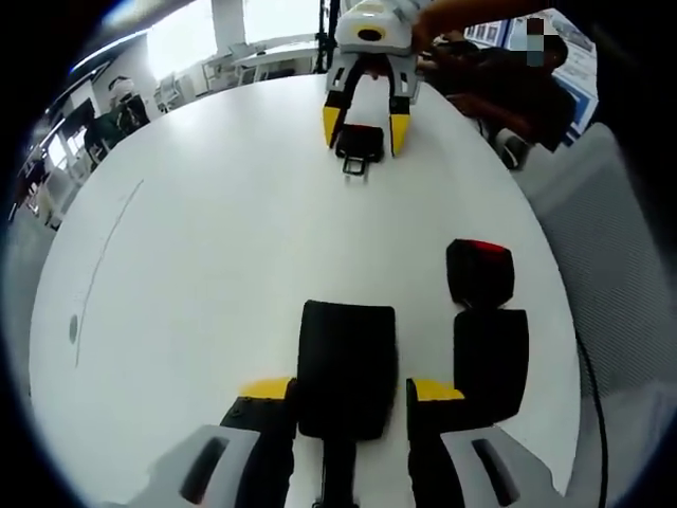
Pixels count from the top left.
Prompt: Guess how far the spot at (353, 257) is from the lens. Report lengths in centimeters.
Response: ~16.9cm.

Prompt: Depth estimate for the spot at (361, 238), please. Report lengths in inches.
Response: ~7.0in.

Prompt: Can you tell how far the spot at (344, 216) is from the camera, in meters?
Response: ~0.187m.

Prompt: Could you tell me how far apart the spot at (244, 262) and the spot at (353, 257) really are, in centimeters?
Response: ~8.6cm.

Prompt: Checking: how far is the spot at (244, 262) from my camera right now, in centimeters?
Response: ~16.2cm.

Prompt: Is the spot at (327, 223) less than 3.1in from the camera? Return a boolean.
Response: False

